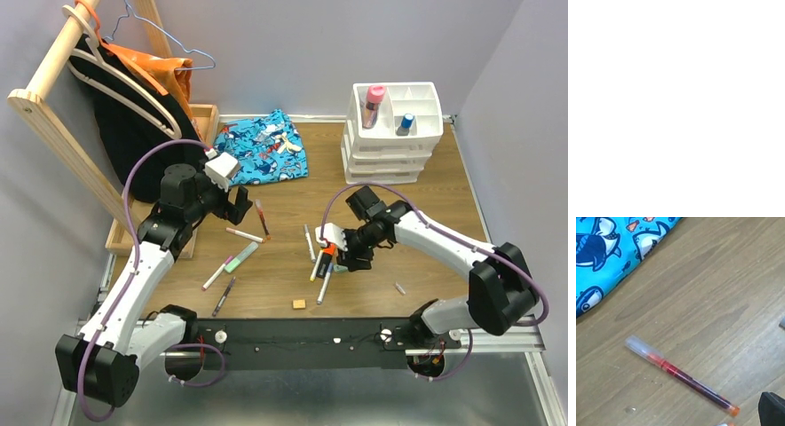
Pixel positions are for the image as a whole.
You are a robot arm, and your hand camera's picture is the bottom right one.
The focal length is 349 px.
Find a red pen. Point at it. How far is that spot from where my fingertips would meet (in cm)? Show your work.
Where the fingertips would meet: at (660, 400), depth ≈ 14.9 cm
Red pen: at (682, 374), depth ≈ 37.0 cm
Forward = object depth - fingertip depth = 37.0 - 14.9 = 22.1 cm
Right of the fingertips ≈ 1.4 cm
Down from the fingertips ≈ 0.0 cm
Straight-line distance = sqrt(forward^2 + right^2 + down^2) = sqrt(22.1^2 + 1.4^2 + 0.0^2) = 22.1 cm
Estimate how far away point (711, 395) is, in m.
0.363
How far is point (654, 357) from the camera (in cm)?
37.6
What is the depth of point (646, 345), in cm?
38.1
